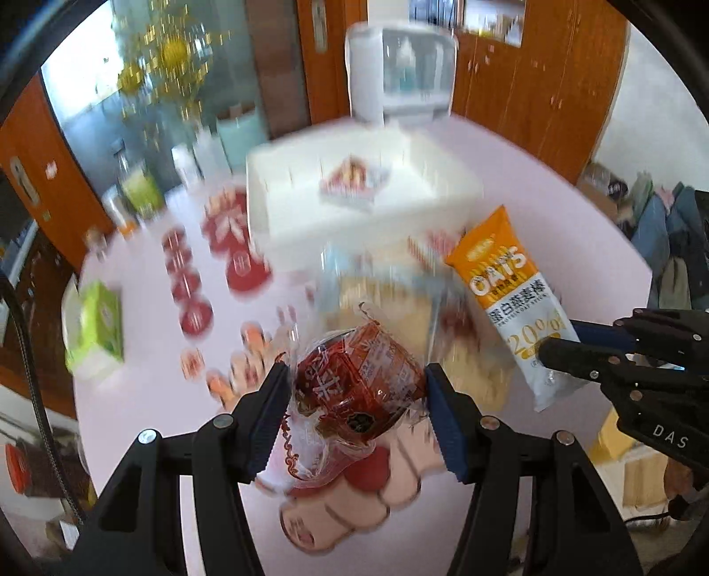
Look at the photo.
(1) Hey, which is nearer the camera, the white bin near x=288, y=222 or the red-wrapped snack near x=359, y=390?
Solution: the red-wrapped snack
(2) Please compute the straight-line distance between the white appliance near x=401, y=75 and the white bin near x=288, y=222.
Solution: 46.7 centimetres
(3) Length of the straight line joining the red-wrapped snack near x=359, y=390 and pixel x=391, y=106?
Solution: 63.7 centimetres
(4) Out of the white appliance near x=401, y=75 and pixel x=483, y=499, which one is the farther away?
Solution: the white appliance near x=401, y=75
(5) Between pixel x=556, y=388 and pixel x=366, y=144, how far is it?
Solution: 48.7 centimetres
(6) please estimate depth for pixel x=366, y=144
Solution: 45.2 centimetres
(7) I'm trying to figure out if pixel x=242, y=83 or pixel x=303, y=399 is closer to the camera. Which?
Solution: pixel x=303, y=399
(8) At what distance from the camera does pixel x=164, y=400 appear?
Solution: 27.2 centimetres
